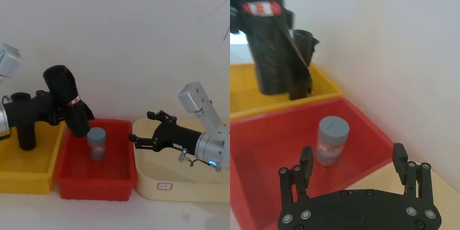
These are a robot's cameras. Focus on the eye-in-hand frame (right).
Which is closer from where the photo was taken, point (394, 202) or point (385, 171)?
point (394, 202)

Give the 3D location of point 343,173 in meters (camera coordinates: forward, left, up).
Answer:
(0.324, 0.002, -0.101)

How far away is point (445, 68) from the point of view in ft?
0.821

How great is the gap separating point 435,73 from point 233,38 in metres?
0.599

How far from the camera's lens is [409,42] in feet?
0.924

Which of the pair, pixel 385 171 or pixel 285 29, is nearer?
pixel 285 29

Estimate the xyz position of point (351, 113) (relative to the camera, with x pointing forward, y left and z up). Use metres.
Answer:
(0.363, -0.012, 0.003)

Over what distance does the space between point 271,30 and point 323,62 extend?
0.295 m

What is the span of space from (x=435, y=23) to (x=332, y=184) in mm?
280

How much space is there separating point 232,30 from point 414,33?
0.232m

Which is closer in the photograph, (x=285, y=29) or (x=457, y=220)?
(x=285, y=29)

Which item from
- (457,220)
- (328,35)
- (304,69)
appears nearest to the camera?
(304,69)

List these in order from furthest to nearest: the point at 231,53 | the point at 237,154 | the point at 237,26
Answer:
the point at 231,53 → the point at 237,154 → the point at 237,26

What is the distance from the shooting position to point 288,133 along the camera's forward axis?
34.4cm

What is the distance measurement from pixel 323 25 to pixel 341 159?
304mm

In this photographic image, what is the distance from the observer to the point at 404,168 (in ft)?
0.491

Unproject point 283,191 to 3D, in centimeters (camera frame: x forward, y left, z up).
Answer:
(13.1, 4.3, -5.3)

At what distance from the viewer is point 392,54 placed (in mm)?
312

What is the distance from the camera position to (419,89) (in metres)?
0.289

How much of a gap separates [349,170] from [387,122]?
0.116 meters

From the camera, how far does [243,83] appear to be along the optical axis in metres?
0.426

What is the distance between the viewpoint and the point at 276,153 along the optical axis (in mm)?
325

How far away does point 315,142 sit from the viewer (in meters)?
0.360
